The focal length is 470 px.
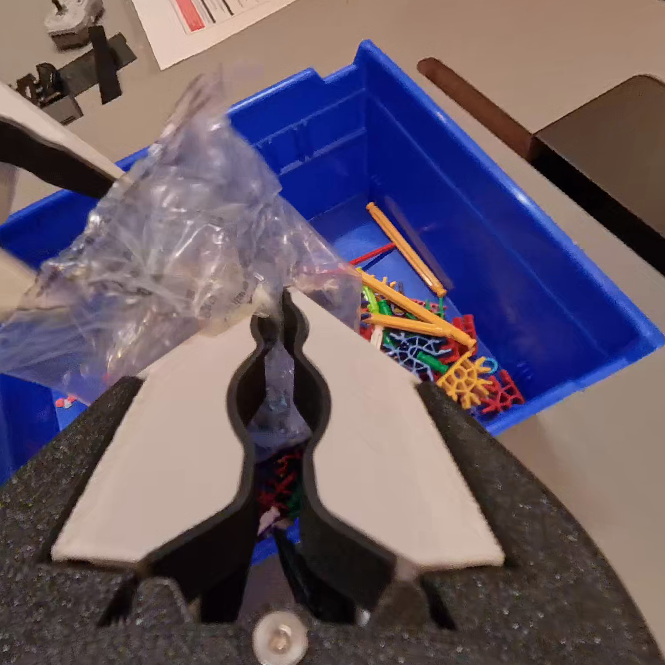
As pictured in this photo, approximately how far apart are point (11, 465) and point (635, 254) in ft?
1.248

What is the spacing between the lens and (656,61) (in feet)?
1.229

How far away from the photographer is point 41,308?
10.8 centimetres

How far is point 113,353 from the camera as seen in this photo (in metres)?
0.119

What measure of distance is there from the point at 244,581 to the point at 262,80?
39.7cm

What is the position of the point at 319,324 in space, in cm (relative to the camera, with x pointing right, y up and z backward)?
(-0.4, 0.2, -11.4)

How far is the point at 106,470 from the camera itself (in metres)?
0.071

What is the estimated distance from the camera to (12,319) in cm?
10.7

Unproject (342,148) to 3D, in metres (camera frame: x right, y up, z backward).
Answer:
(0.003, 0.118, -0.307)

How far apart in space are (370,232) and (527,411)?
0.634ft

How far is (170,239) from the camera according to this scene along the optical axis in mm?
123

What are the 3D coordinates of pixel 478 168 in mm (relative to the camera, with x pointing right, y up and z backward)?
(64, 74, -223)

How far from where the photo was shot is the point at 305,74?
0.260 m

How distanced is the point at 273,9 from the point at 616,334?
2.125ft

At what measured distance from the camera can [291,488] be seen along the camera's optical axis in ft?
0.807

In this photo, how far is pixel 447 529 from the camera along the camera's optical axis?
6.9cm

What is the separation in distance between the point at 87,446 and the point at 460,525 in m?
0.061

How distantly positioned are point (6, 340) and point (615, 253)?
326mm
